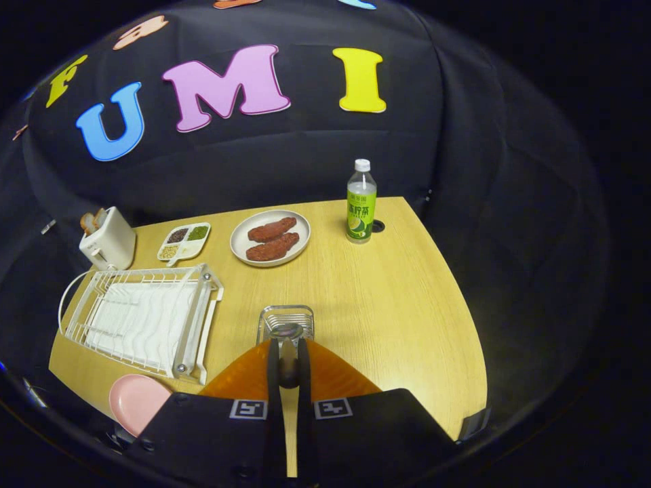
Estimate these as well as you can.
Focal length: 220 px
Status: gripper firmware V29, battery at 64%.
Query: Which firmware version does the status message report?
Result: V29
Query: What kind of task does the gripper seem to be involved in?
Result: Handling food or kitchen items
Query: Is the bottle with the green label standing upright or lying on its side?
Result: Standing upright
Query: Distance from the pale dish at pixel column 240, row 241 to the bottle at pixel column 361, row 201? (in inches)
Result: 12.4 in
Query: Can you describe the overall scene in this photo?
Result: A gripper reaches over a light wooden table set with food and kitchen items, including a plate of reddish-brown food, a bottle, a toaster, a dish rack and a divided dish. Behind the table hangs a dark cloth decorated with large colourful letters.
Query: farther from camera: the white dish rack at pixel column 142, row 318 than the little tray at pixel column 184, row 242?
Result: No
